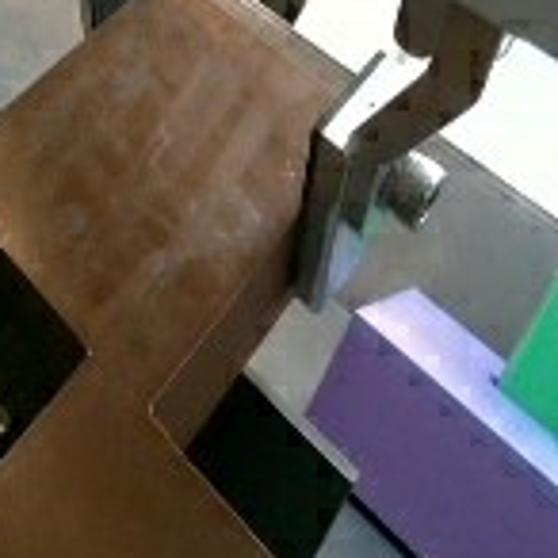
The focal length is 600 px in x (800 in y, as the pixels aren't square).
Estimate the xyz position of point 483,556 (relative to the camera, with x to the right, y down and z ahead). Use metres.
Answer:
(0.079, 0.081, 0.245)

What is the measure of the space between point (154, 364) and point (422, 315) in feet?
0.974

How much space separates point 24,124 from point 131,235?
0.031m

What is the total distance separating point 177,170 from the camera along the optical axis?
11.3 cm

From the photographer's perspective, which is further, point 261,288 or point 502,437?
point 502,437

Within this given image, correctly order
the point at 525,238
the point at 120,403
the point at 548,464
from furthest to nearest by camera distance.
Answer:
the point at 525,238, the point at 548,464, the point at 120,403

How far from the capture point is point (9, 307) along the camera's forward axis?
115 millimetres

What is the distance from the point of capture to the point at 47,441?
0.087m

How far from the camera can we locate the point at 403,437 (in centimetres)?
25.4

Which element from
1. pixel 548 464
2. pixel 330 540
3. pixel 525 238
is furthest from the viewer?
pixel 525 238

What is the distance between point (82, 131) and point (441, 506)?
0.632 ft

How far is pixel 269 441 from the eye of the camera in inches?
5.50

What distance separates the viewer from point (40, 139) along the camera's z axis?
11.2 centimetres

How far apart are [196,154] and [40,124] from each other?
0.105ft

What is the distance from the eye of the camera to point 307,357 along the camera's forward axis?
38.7 cm

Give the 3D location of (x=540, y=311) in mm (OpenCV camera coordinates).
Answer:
(135, 13, 334)

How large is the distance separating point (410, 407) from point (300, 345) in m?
0.149

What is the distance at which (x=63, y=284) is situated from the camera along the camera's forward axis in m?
0.099

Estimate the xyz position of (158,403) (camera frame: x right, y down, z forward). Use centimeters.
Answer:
(-1.9, 1.5, 9.4)

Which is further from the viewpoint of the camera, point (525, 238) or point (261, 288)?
point (525, 238)

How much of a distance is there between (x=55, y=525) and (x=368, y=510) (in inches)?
8.10

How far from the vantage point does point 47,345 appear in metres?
0.109

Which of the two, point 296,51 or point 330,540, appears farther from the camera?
point 296,51
